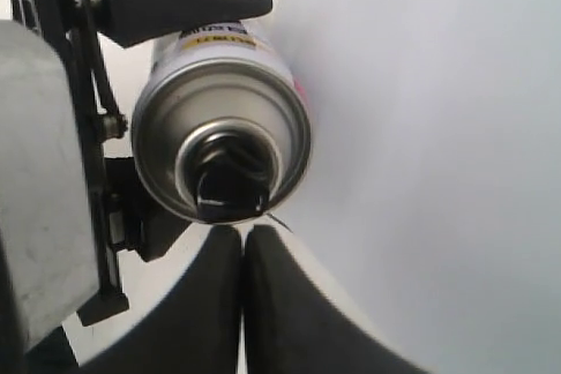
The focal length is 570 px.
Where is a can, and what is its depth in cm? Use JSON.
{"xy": [221, 134], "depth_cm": 14.9}
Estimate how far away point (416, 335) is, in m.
0.213
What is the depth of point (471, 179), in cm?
19.4
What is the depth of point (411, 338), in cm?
21.5
